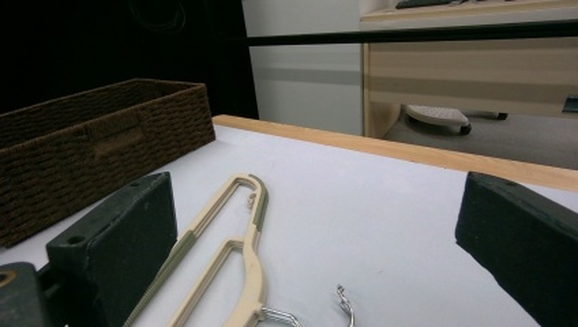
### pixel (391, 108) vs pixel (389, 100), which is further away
pixel (391, 108)

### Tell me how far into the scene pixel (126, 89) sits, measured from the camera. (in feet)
2.3 feet

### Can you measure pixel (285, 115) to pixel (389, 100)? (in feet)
2.1 feet

